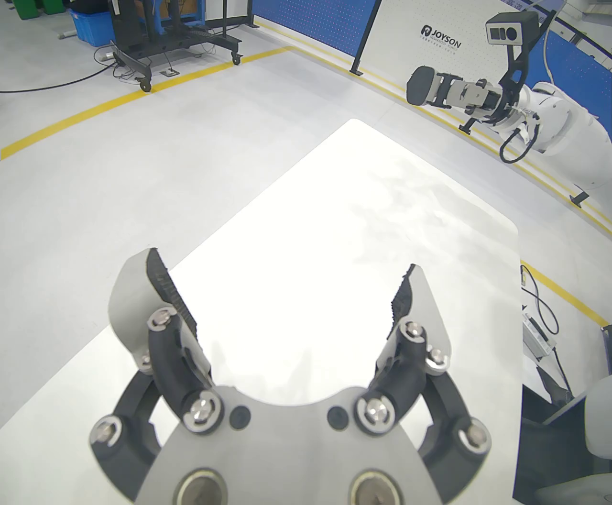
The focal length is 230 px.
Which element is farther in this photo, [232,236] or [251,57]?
[251,57]

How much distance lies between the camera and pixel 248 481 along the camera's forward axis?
46mm

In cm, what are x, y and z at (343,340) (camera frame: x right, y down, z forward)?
(7.6, 12.4, 33.7)

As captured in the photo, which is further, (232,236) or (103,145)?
(103,145)

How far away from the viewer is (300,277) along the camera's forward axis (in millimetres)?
374

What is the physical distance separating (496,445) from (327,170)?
58.2 centimetres

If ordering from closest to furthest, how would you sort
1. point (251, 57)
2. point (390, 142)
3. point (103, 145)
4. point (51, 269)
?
1. point (390, 142)
2. point (51, 269)
3. point (103, 145)
4. point (251, 57)

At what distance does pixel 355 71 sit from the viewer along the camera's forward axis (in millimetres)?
2583

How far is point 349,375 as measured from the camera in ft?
1.026

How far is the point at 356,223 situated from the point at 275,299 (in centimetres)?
24.2

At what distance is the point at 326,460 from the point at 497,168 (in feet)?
10.603

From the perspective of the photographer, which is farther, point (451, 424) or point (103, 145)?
point (103, 145)

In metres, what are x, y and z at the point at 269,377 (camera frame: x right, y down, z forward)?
(-0.028, 0.151, 0.285)

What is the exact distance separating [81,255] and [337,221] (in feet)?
3.536

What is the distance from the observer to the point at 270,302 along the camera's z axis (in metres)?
0.339

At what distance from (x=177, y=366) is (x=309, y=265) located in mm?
327

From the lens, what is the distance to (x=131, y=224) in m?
1.033

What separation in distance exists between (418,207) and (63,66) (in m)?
2.771

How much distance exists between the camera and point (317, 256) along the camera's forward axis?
0.404 metres

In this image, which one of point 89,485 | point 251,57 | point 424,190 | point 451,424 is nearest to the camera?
point 451,424

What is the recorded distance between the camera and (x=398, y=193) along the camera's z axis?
562mm

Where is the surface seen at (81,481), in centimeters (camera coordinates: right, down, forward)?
(-20.1, 21.4, 18.6)

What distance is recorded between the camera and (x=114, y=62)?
1.716 metres
